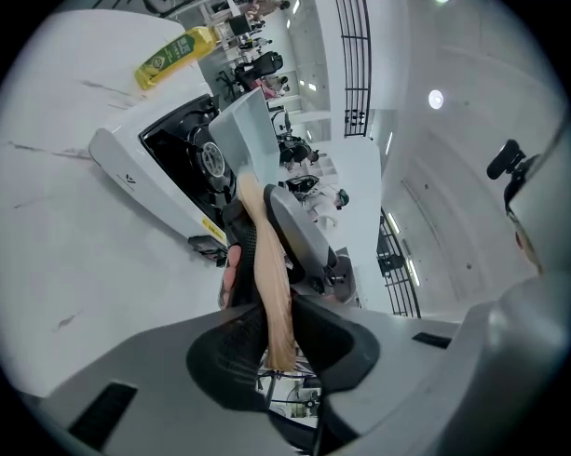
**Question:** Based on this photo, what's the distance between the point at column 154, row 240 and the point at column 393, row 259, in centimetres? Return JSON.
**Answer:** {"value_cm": 477.0}

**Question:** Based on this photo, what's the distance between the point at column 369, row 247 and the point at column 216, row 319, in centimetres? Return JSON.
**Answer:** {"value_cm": 270.5}

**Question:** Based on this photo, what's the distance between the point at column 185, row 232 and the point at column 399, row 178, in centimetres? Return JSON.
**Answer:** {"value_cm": 672.2}

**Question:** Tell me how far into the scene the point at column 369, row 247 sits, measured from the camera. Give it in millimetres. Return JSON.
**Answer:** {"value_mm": 2278}

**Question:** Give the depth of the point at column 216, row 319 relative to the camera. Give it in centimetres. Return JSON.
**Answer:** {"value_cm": 6.0}

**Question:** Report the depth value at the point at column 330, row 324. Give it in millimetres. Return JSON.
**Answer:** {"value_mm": 62}

